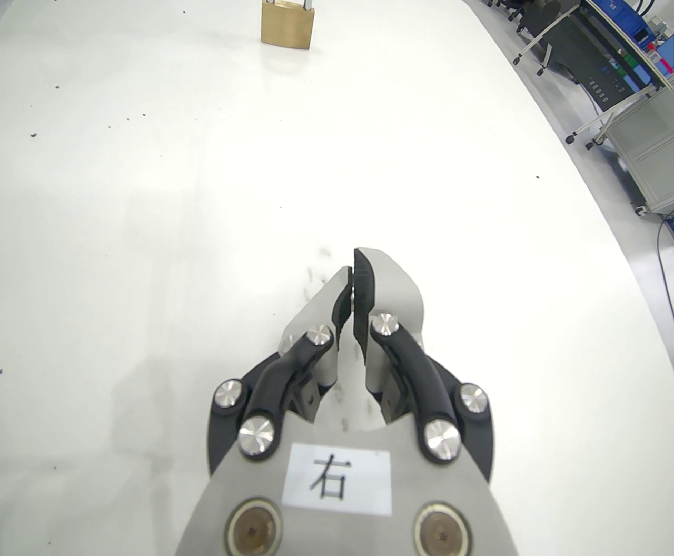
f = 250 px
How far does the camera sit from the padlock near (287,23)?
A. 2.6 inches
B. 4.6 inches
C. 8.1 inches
C
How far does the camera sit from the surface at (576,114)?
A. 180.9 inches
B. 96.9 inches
B
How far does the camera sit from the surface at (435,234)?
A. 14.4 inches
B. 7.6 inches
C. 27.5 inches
B
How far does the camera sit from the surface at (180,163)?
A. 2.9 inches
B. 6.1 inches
B
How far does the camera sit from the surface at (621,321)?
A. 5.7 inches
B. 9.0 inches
B
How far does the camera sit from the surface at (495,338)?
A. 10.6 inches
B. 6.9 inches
B
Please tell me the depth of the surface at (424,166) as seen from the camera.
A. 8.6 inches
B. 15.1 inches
A
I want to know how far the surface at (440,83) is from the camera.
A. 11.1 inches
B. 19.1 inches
A
